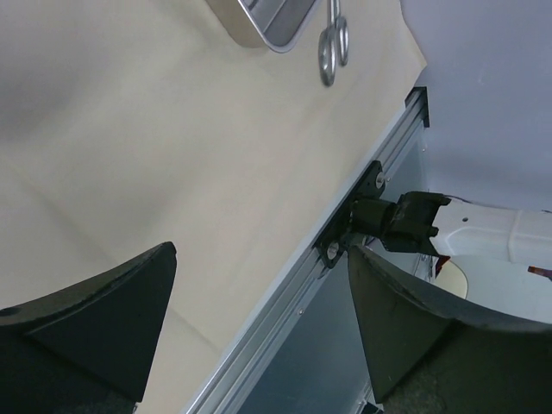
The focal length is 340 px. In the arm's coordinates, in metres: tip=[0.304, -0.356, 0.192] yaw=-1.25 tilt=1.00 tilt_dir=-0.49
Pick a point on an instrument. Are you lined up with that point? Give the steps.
Instrument: at (332, 43)
Where the gripper would land if lowered vertically: (105, 193)
Error right in the image ~ 0.290 m
Error up in the image ~ 0.148 m
Image right, in the arm's axes = (cos(yaw), sin(yaw)) = (cos(-1.25), sin(-1.25)) = (0.315, -0.949)
Image up, in the arm's axes = (-sin(yaw), cos(yaw)) = (0.949, 0.315)
Move = error right * image right + error up * image up = 0.290 * (0.315, -0.949) + 0.148 * (0.949, 0.315) = (0.232, -0.229) m
Target = tip + move = (0.304, -0.356) + (0.232, -0.229) = (0.536, -0.585) m
Length of the move = sqrt(0.232**2 + (-0.229)**2) = 0.326 m
Lined up (within 0.02 m)? 0.326 >= 0.02, so no
